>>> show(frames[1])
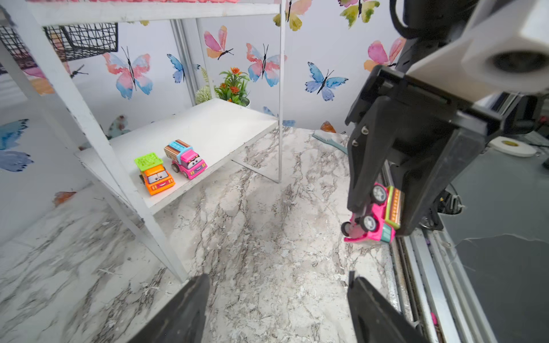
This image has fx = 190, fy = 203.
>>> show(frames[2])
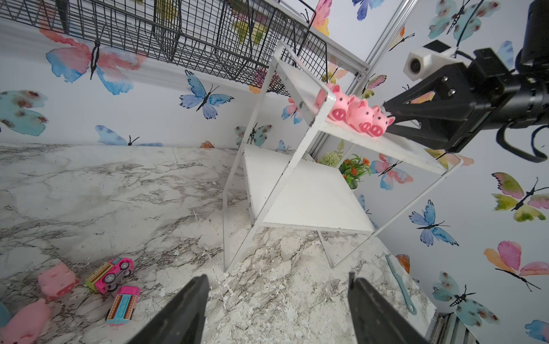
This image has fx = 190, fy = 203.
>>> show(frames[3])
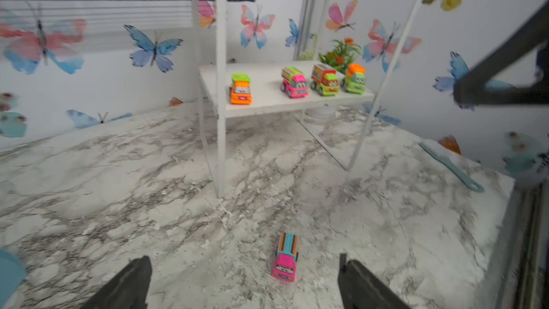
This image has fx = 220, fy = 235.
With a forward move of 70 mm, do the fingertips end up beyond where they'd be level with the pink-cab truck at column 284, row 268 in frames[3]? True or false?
false

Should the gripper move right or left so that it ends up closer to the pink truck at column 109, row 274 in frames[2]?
left

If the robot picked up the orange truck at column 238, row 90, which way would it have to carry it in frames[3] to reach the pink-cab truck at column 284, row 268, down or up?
down

